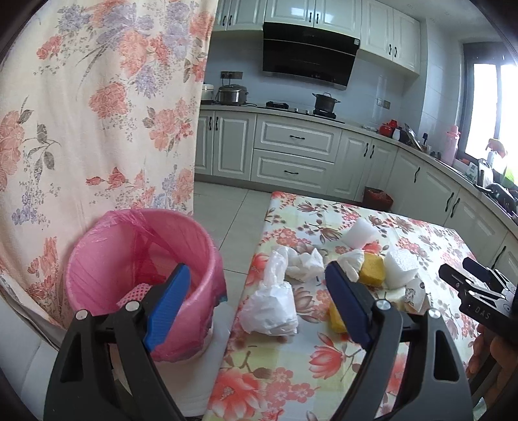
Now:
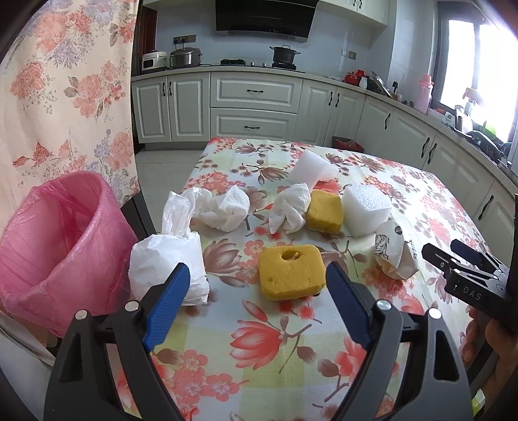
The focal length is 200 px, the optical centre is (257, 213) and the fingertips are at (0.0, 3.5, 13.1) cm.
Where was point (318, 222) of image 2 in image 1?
[367, 278]
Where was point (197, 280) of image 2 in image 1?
[294, 318]
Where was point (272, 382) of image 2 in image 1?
[335, 388]
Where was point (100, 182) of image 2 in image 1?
[200, 229]
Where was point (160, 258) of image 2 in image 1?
[277, 303]
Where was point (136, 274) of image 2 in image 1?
[256, 313]
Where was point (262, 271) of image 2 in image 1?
[332, 313]
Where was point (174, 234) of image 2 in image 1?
[278, 284]
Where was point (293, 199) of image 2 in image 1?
[353, 260]
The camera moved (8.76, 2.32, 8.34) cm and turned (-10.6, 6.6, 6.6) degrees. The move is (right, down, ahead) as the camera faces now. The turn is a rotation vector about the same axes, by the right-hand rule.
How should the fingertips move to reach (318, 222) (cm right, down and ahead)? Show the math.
Same point in image 1: (367, 278)
Lens distortion: too large to triangulate
Depth by eye ≈ 25.4 cm
Right of the camera ≈ 7.9 cm
Down from the camera ≈ 1.3 cm
Offset = (right, down, depth) - fingertips = (7.9, 1.3, 25.4) - (0.0, 3.5, 13.1) = (7.9, -2.2, 12.3) cm
Is that point where the fingertips would close? no
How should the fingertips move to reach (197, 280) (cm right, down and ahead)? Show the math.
Same point in image 1: (294, 318)
Lens distortion: too large to triangulate
Depth by eye ≈ 17.0 cm
Right of the camera ≈ -5.5 cm
Down from the camera ≈ 6.2 cm
Offset = (right, down, depth) - fingertips = (-5.5, 6.2, 17.0) - (0.0, 3.5, 13.1) = (-5.5, 2.7, 3.9) cm
Is that point where the fingertips would close? no
